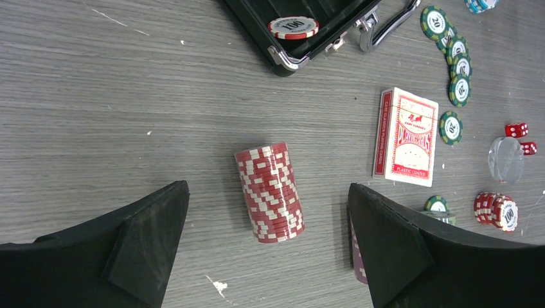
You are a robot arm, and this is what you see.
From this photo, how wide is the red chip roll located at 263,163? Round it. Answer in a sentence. In reality, the red chip roll located at 263,163 is 4 cm wide.
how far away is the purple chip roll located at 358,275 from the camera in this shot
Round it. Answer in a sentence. In this image, the depth of the purple chip roll located at 358,275 is roughly 25 cm.
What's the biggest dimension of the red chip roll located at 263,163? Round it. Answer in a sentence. Judging from the image, the red chip roll located at 263,163 is about 7 cm long.
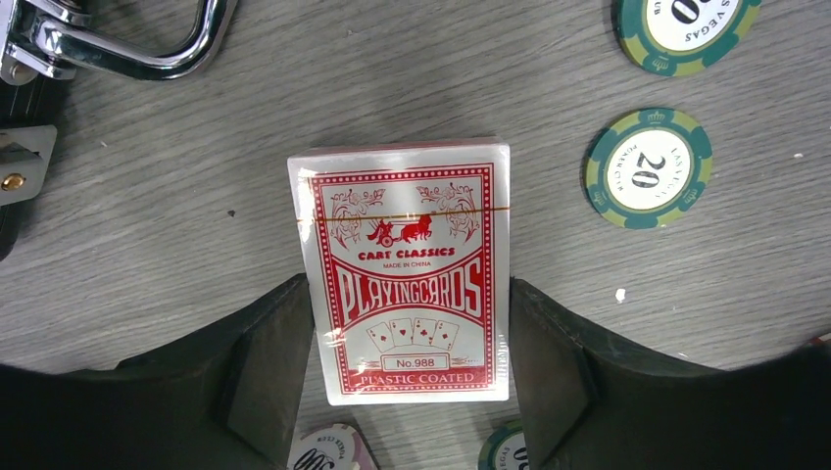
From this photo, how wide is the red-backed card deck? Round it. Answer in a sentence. In reality, the red-backed card deck is 6 cm wide.
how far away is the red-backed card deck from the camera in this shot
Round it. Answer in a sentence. In this image, the depth of the red-backed card deck is roughly 12 cm.
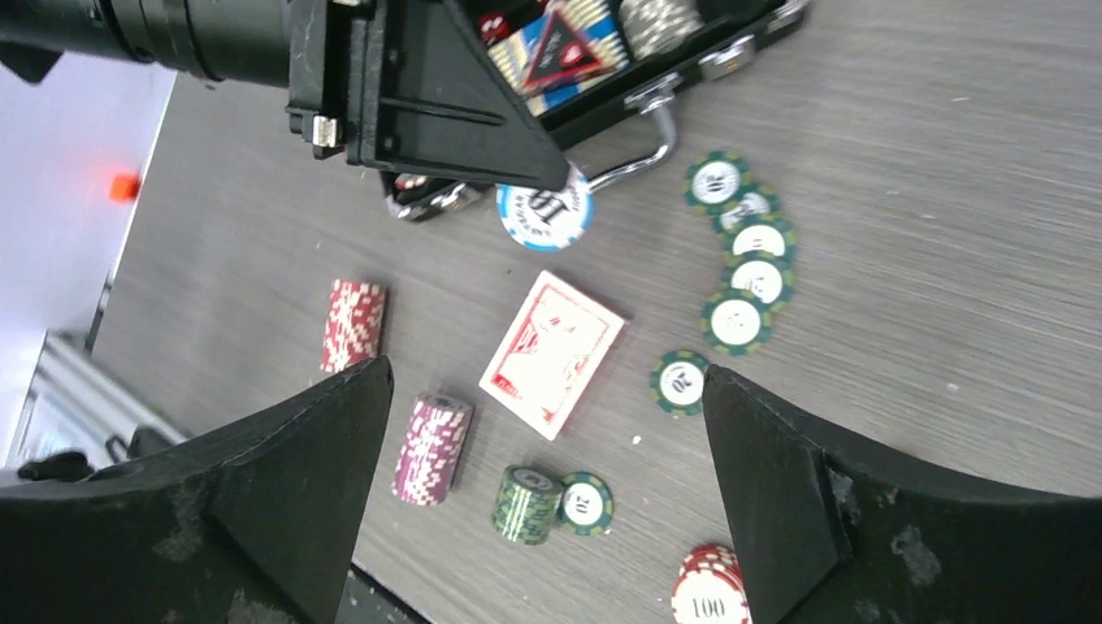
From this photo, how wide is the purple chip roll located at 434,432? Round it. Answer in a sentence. In reality, the purple chip roll located at 434,432 is 4 cm wide.
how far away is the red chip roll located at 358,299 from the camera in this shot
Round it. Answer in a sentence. In this image, the depth of the red chip roll located at 358,299 is roughly 41 cm.
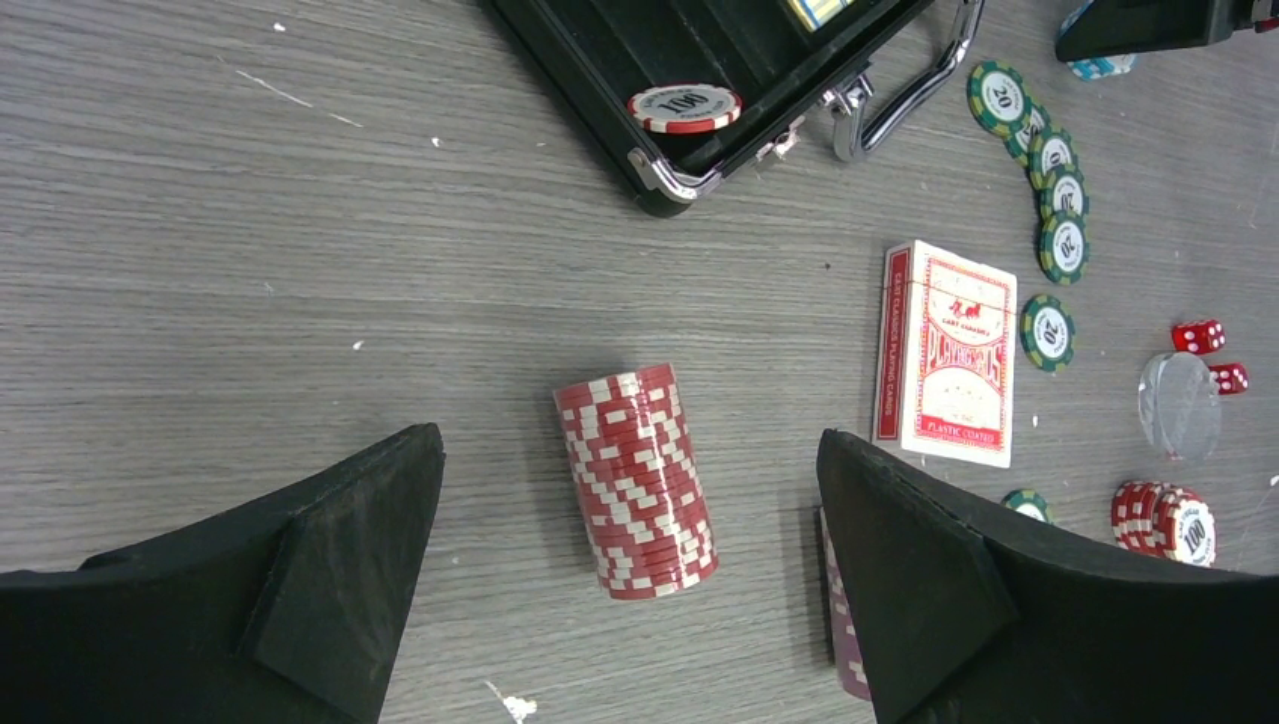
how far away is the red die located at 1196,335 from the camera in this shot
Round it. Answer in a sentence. In this image, the depth of the red die located at 1196,335 is roughly 37 cm.
